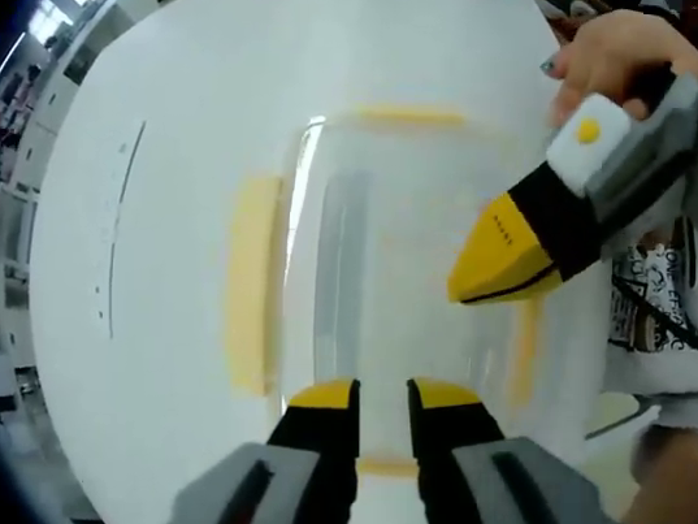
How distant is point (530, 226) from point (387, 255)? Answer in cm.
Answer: Roughly 13.1 centimeters.
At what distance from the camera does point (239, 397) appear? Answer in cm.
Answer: Roughly 21.7 centimeters.
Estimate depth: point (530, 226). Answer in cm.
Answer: Roughly 8.2 centimeters.
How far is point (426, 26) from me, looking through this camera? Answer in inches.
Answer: Roughly 8.8 inches.
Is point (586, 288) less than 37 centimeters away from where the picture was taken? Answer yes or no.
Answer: Yes.
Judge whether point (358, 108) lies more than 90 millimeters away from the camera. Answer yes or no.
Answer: Yes.
